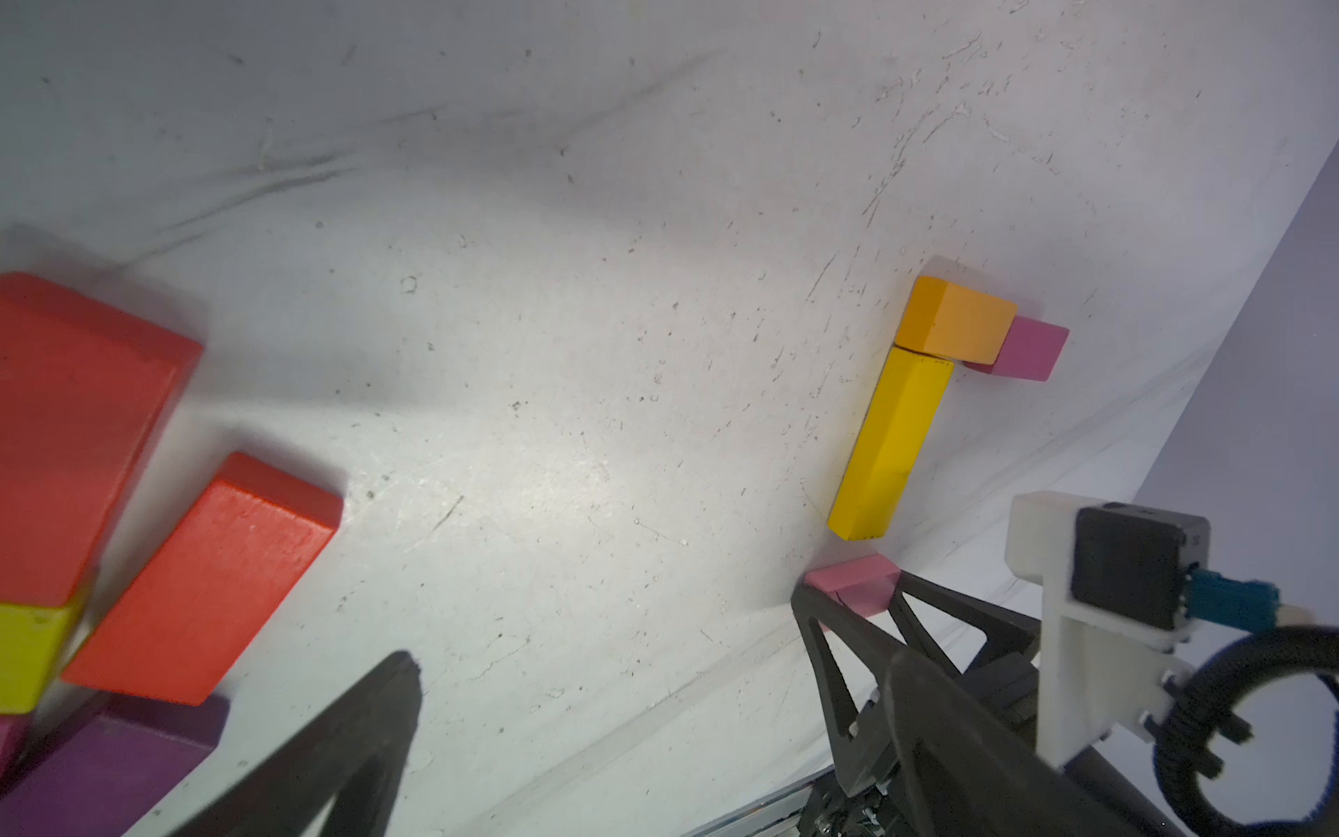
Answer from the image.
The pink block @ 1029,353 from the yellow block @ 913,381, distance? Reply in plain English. I'd say 8.9 cm.
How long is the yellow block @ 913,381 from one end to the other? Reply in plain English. It's about 8.9 cm long.
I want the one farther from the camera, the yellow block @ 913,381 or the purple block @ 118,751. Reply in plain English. I think the yellow block.
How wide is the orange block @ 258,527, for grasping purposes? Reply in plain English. I'd estimate 3.0 cm.
